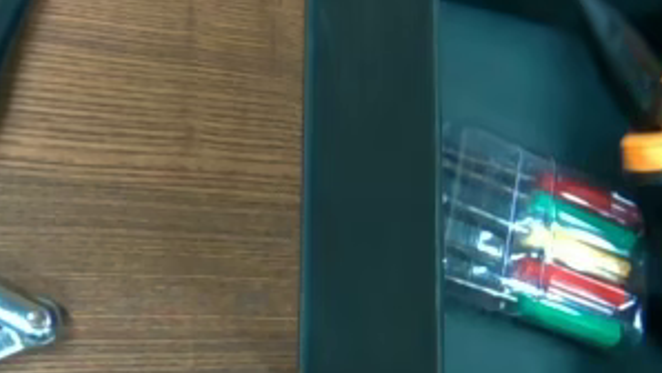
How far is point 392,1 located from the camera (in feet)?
0.846

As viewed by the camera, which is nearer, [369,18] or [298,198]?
[369,18]

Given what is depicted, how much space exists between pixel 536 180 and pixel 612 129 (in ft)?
0.249

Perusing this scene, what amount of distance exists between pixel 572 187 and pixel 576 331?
62mm

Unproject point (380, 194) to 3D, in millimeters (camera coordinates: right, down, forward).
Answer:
(15, 3, 247)

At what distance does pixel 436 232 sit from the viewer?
0.720 ft

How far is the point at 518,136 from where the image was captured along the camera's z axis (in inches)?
13.77

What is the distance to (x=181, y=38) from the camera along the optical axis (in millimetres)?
280

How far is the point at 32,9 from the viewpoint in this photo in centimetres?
25.4

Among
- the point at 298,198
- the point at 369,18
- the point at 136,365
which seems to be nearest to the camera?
the point at 136,365

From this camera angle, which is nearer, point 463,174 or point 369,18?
point 369,18

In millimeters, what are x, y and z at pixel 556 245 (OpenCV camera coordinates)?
(93, 26, 323)

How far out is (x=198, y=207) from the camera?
0.267 metres

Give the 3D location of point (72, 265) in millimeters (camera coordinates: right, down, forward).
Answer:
(-89, 27, 238)

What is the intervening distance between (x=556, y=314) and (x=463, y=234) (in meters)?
0.055

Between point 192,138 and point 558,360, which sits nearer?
point 192,138

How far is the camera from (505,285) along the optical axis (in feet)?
1.011

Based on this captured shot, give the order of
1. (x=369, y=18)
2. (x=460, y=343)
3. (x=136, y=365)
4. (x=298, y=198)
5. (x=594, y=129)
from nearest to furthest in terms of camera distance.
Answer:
(x=136, y=365) → (x=369, y=18) → (x=298, y=198) → (x=460, y=343) → (x=594, y=129)

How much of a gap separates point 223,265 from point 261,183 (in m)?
0.037

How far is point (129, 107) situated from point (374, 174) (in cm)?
9.2

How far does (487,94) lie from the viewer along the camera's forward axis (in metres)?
0.346

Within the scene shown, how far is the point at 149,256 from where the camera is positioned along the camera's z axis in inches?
9.95
